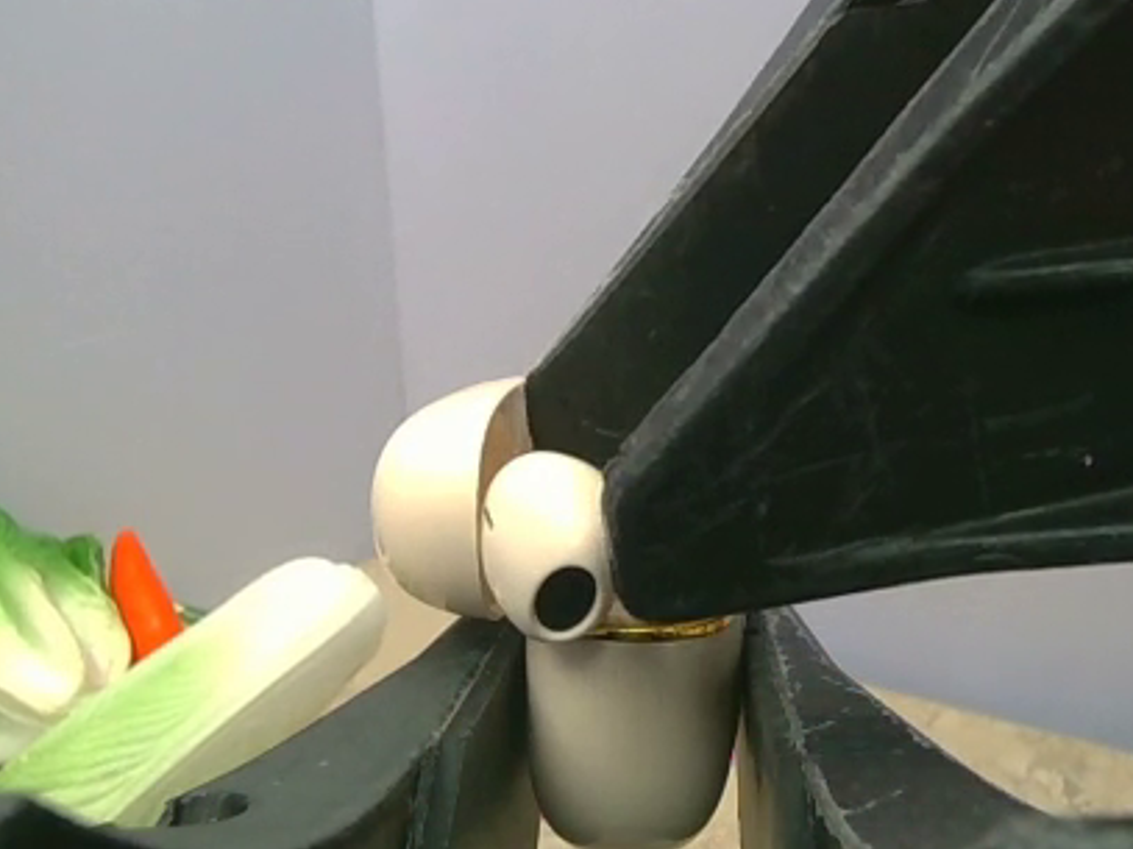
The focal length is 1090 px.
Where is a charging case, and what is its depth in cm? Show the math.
Position in the image: (630, 775)
Endpoints: (439, 401), (705, 819)
Size in pixels = √((705 − 439)² + (819 − 401)²) = 495 px
Physical size ≈ 5.0 cm
Depth = focal length × physical size / size in pixels = 1090 × 5.0 / 495 = 11.0 cm
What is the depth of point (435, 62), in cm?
83.5
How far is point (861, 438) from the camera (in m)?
0.088
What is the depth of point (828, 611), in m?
0.806
